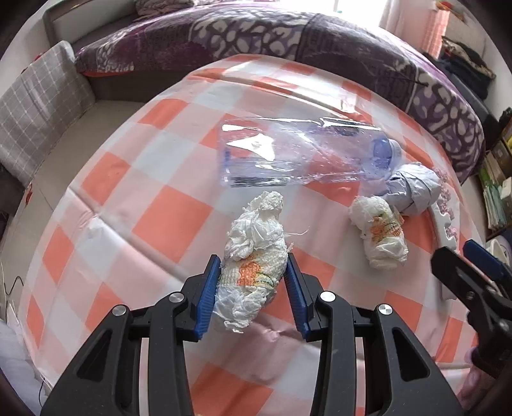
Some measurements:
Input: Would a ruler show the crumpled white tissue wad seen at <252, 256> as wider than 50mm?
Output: no
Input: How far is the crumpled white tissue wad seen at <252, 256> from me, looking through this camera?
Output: 11cm
